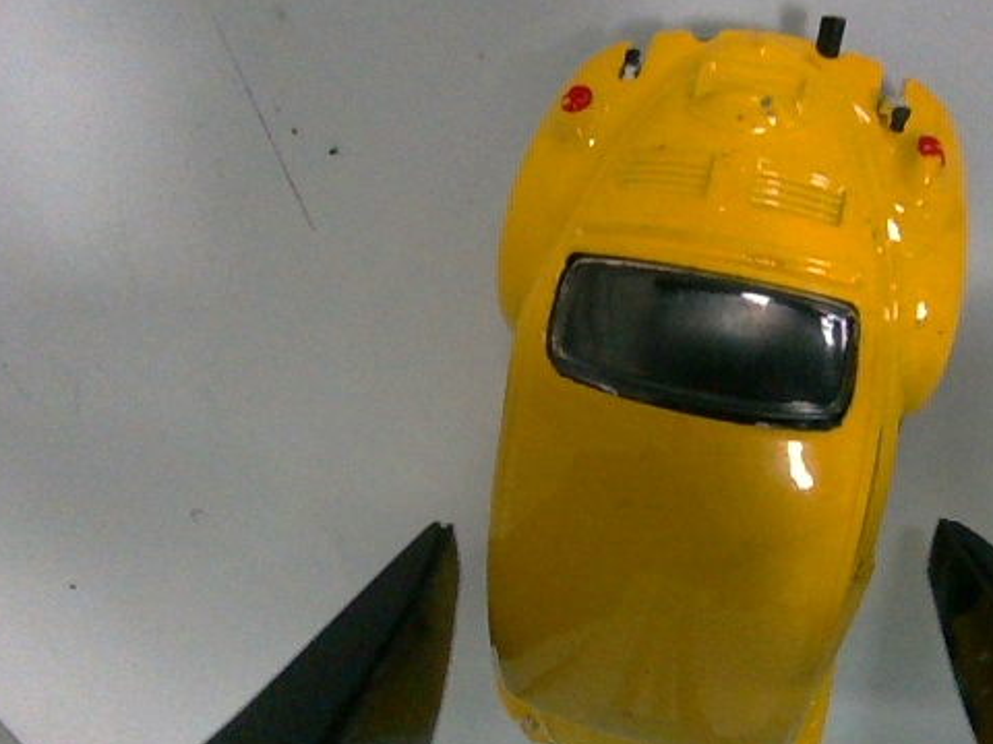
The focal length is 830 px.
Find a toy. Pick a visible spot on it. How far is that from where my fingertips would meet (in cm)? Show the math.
Where the fingertips would meet: pixel (677, 528), depth ~ 10.2 cm
Toy: pixel (710, 466), depth ~ 7.2 cm
Forward = object depth - fingertip depth = 7.2 - 10.2 = -3.0 cm
Right of the fingertips ~ 0.0 cm
Down from the fingertips ~ -1.2 cm
Total distance = sqrt(forward**2 + right**2 + down**2) = sqrt((-3.0)**2 + 0.0**2 + (-1.2)**2) = 3.2 cm
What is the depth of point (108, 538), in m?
0.153
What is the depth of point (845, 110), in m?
0.078
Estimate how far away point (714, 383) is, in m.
0.071
